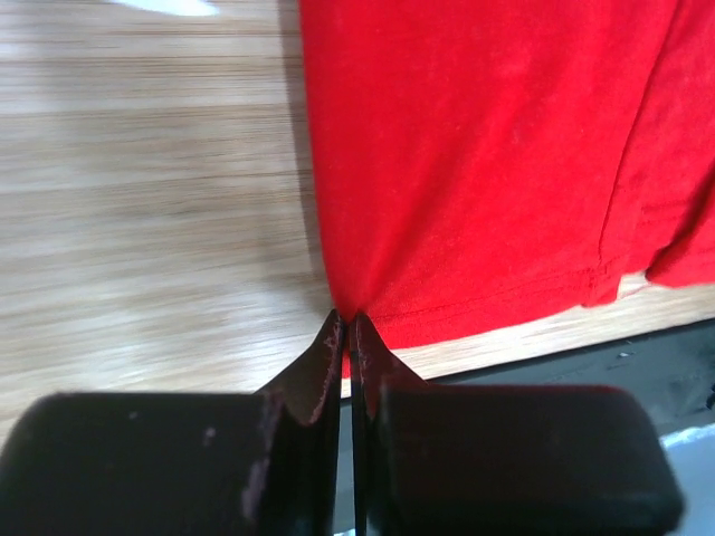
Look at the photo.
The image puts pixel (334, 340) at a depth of 11.9 cm.
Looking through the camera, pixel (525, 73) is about 11.7 cm away.
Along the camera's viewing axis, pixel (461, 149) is 12.4 cm out.
